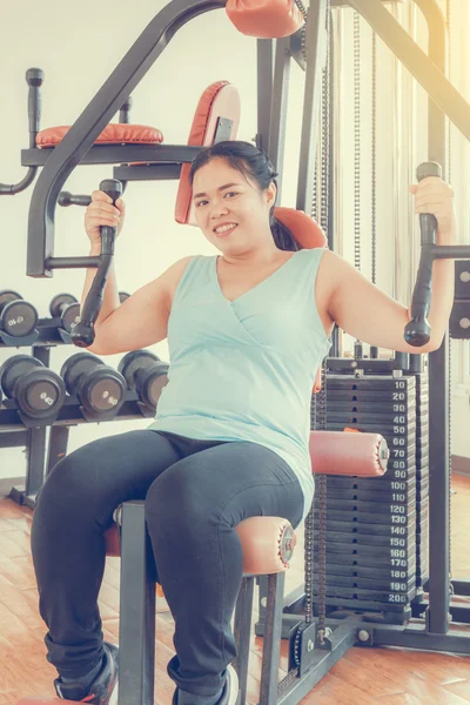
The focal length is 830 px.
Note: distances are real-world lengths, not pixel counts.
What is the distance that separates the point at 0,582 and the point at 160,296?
54.0 inches

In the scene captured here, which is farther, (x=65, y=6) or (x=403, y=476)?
(x=65, y=6)

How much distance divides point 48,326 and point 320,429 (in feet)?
5.76

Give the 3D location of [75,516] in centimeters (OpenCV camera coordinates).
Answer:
(-24, 25, 124)

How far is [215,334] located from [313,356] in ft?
0.59

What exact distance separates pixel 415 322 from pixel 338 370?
1.11 metres

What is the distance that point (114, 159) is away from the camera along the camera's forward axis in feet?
6.99

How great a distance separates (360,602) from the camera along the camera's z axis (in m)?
2.15

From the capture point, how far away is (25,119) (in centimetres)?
377

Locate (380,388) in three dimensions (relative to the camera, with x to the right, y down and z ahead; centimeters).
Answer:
(37, 9, 215)

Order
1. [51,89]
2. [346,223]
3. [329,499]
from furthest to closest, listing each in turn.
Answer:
[346,223], [51,89], [329,499]

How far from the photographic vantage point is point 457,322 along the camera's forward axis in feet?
7.09

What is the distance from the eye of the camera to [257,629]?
212 centimetres

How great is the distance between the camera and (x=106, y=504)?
127 centimetres

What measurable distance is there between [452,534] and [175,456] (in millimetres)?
2088

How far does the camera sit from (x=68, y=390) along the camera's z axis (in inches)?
131

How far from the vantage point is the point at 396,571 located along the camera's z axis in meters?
2.11

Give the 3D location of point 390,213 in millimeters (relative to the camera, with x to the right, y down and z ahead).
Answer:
(884, -791, 4727)

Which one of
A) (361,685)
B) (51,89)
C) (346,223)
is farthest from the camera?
(346,223)

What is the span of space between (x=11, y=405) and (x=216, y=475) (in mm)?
2105

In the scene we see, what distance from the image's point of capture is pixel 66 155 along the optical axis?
1.38 m

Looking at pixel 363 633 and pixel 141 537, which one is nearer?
pixel 141 537

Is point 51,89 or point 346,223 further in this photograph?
point 346,223
